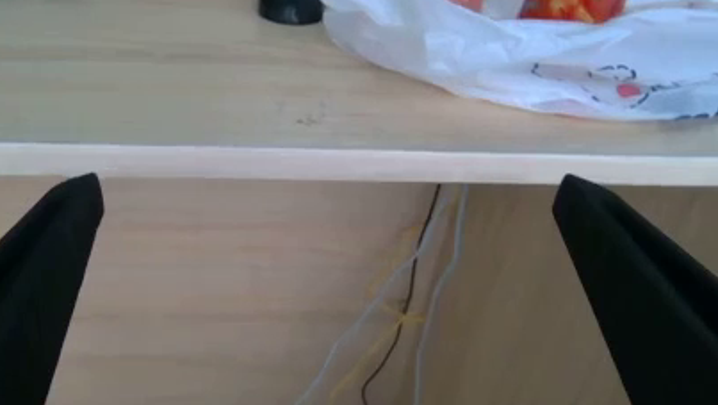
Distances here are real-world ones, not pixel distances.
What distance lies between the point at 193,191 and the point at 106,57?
1.637 ft

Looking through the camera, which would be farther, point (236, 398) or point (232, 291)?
point (236, 398)

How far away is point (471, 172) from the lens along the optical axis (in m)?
0.302

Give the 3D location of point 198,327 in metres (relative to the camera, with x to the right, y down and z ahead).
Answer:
(-0.279, 0.221, 0.998)

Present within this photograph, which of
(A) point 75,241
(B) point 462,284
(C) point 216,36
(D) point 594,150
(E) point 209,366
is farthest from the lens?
(E) point 209,366

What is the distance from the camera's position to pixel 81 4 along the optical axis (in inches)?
16.65

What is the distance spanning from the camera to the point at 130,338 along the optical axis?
3.260 feet

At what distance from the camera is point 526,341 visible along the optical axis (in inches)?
28.16

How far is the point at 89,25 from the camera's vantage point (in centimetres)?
39.1

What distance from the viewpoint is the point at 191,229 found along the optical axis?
868 mm

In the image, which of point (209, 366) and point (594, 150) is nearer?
point (594, 150)

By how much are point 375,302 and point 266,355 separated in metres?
0.236

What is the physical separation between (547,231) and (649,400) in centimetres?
59.4

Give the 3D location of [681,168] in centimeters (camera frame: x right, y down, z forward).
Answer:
(16.9, -1.7, 33.0)

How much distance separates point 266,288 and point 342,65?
640 mm

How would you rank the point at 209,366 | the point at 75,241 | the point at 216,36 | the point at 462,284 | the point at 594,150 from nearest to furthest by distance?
the point at 75,241 < the point at 594,150 < the point at 216,36 < the point at 462,284 < the point at 209,366

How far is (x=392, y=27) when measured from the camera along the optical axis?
0.324m

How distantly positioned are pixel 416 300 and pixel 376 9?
726mm

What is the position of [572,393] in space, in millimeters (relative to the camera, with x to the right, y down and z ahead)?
(223, 201, 637)

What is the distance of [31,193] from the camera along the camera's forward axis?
769 mm

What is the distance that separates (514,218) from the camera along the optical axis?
0.737 meters

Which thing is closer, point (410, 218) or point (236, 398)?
point (410, 218)

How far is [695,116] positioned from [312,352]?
2.713ft
